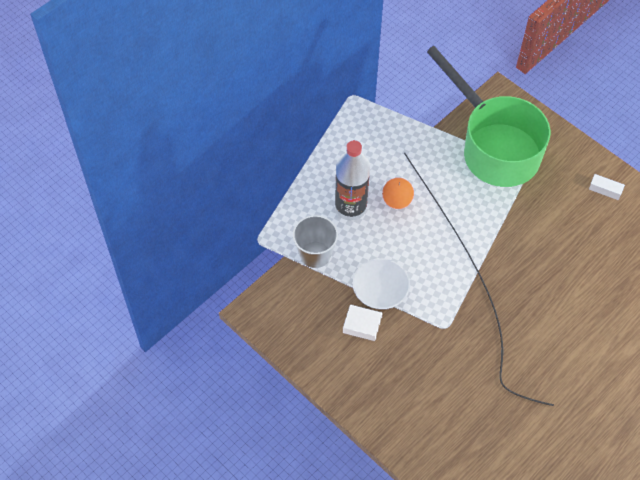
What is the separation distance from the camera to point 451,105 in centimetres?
326.4

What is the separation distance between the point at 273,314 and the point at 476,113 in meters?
0.612

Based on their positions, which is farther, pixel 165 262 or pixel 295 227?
pixel 165 262

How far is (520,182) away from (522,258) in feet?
0.586

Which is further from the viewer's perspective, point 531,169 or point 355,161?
point 531,169

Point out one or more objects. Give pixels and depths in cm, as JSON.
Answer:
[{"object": "pot", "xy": [500, 133], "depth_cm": 231.0}, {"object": "block", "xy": [606, 187], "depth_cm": 222.0}]

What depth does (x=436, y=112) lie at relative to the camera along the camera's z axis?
3.250 meters

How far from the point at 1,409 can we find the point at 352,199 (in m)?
1.203

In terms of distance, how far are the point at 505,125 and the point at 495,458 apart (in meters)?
0.756

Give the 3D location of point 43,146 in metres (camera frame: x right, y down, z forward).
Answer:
(-0.826, -0.279, 3.177)

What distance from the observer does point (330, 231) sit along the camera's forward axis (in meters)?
2.121

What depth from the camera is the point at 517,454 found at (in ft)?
6.386

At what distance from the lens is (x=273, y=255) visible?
2.990 meters

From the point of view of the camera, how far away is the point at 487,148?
7.511 ft

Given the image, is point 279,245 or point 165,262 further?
point 165,262

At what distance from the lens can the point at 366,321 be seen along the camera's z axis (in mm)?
2056

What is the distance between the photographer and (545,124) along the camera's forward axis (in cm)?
222.2

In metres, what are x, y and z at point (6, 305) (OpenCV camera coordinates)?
(-0.857, 0.179, 2.905)
